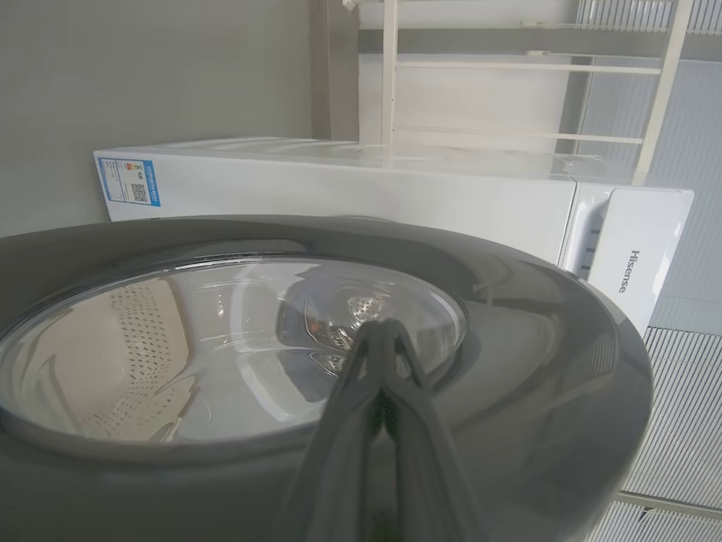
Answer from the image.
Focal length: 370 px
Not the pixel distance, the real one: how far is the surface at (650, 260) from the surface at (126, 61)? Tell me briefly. Roughly 30.2 in.
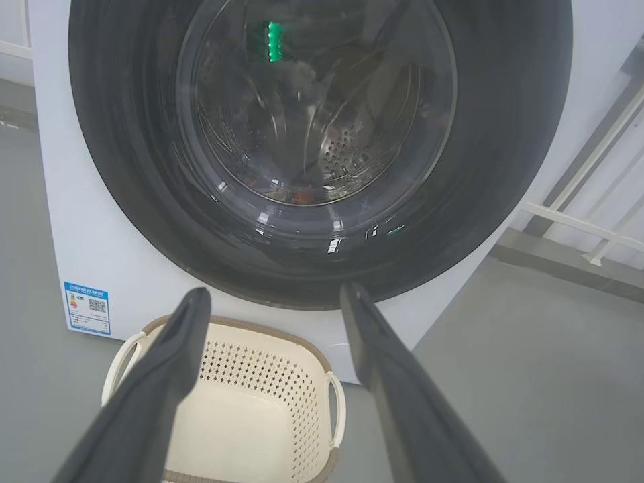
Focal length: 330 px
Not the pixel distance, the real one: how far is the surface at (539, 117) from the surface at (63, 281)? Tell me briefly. Roughly 24.0 in.
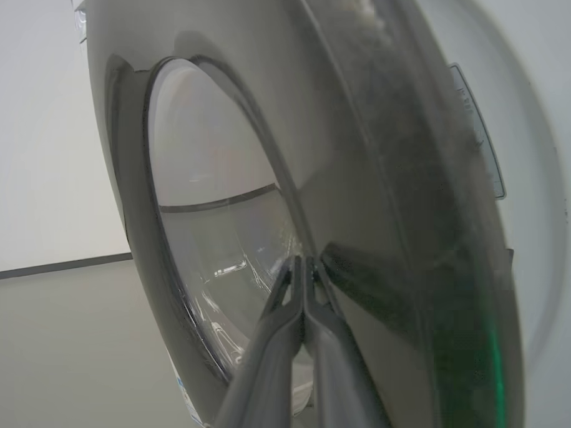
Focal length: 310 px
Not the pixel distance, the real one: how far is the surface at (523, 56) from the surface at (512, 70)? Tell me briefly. Roughly 0.3 in.
